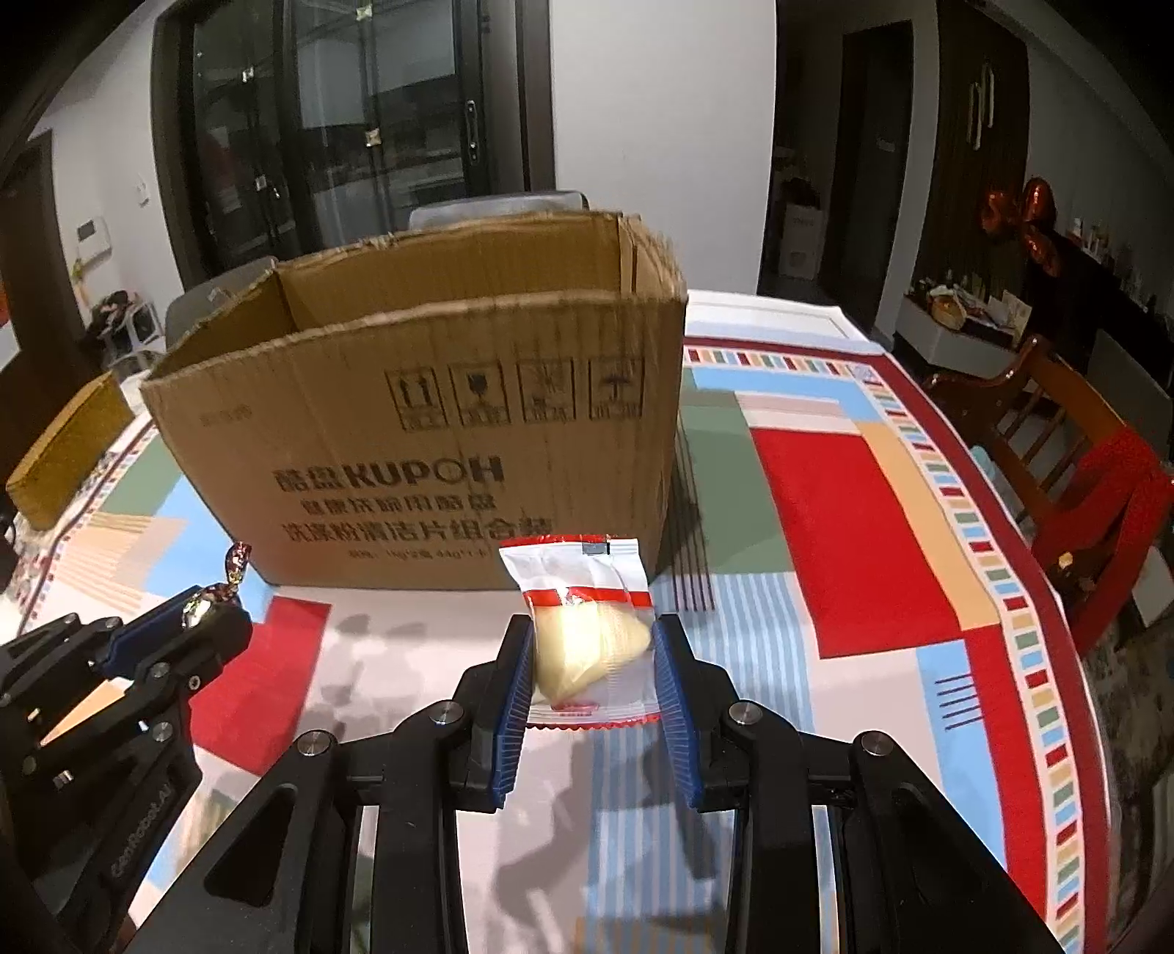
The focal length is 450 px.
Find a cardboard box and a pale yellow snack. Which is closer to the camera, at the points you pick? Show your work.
Cardboard box: at (397, 405), depth ≈ 13.5 cm
Pale yellow snack: at (580, 641), depth ≈ 11.3 cm
Comparison: 11.3 < 13.5
Answer: pale yellow snack
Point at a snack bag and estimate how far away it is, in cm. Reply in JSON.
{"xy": [585, 588], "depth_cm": 12.4}
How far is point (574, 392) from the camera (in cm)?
13.6
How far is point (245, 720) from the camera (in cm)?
16.2
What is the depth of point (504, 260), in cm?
22.8
